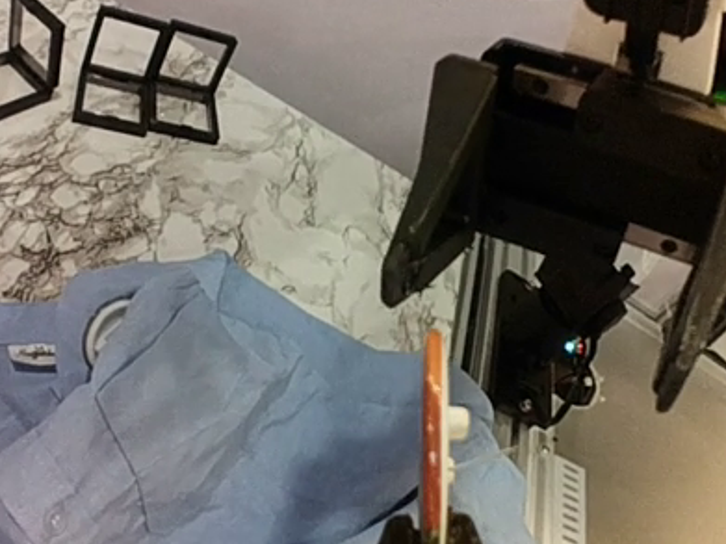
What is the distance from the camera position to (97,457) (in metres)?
0.24

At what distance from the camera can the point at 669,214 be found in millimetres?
195

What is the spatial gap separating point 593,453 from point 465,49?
0.45 m

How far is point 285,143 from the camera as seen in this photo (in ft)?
2.08

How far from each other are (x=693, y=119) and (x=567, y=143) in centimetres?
4.7

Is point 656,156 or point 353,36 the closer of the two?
point 656,156

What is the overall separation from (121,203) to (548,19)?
47.1 centimetres

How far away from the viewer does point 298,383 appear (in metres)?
0.44

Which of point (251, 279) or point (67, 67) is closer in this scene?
point (251, 279)

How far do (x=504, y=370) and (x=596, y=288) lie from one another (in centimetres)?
12.2

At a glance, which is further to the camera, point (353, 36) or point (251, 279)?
point (353, 36)

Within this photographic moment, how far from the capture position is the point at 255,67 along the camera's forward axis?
743 mm

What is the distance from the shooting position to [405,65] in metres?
0.70

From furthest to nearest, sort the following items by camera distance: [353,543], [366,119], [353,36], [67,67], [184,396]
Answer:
1. [366,119]
2. [353,36]
3. [67,67]
4. [353,543]
5. [184,396]

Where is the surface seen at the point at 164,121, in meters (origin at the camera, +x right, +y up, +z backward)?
(-0.182, 0.133, -0.547)

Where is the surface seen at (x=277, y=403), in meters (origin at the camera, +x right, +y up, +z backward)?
(-0.057, -0.088, -0.414)

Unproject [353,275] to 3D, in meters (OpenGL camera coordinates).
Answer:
(-0.008, -0.003, -0.560)

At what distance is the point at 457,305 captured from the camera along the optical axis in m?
0.62

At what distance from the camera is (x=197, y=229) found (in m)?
0.50

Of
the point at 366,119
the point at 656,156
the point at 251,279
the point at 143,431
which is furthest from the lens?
the point at 366,119

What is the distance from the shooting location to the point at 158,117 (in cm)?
55.8

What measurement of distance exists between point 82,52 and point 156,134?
0.13m

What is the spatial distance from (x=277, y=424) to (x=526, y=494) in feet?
0.76
